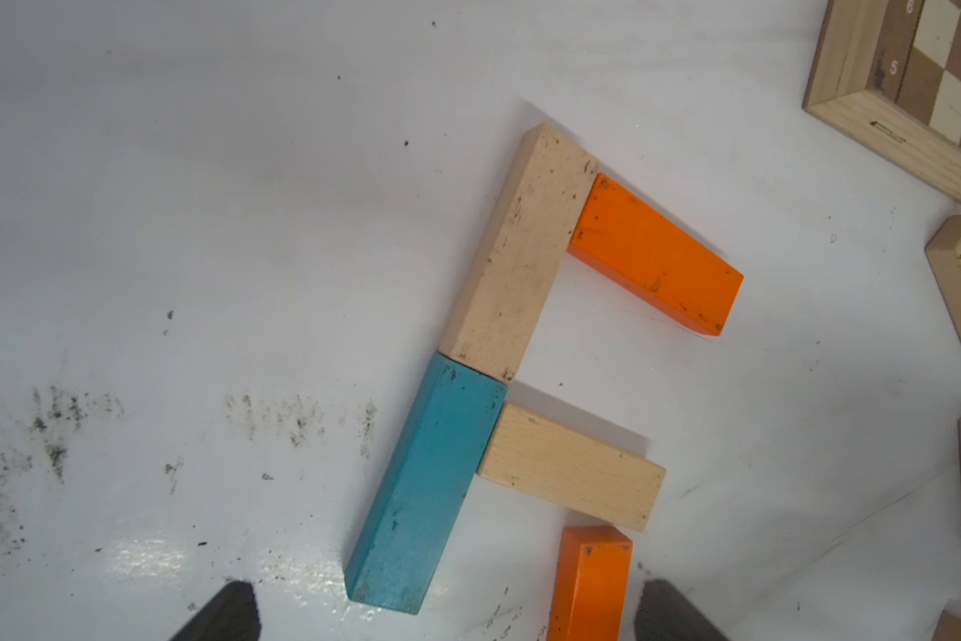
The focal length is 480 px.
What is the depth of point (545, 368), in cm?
20.6
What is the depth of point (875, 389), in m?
0.280
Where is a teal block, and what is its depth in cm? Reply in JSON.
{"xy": [458, 405], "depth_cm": 17.8}
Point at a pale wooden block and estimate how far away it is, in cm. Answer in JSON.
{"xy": [553, 174], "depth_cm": 18.0}
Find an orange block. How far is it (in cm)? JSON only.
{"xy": [624, 239], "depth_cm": 19.5}
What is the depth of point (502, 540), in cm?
20.8
